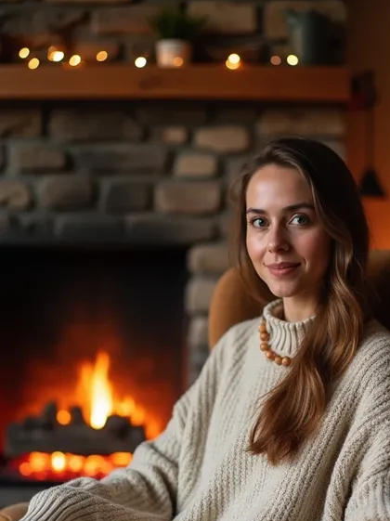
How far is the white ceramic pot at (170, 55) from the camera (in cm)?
302.1
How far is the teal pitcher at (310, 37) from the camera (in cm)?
302.3
